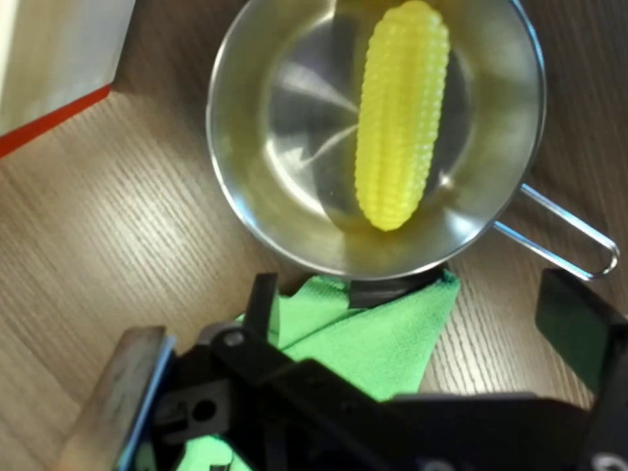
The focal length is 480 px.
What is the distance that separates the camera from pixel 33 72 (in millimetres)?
125

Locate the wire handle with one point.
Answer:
(568,217)

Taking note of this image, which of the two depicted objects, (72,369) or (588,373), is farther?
(72,369)

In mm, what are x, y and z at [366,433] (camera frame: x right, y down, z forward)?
(8, 32, 77)

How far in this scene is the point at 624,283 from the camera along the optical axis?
26.5cm

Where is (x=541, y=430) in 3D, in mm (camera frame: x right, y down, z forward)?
(42, 36, 86)

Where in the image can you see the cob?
(402, 117)

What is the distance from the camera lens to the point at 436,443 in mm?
74

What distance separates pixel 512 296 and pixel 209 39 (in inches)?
7.90

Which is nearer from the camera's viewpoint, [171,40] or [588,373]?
[588,373]

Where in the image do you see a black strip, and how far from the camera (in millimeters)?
(388, 292), 238 millimeters

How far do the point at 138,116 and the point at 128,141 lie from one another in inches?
0.48

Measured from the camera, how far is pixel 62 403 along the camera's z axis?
26.1cm

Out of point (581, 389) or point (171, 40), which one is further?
point (581, 389)

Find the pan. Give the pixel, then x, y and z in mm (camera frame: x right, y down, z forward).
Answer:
[248,150], at (-28, -36, 204)

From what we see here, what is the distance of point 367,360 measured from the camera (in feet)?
0.836

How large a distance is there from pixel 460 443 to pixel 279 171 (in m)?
0.157

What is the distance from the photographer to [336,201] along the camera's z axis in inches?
8.84

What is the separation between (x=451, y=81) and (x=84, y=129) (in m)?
0.158

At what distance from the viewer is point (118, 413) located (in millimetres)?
89

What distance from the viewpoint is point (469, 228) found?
8.19 inches
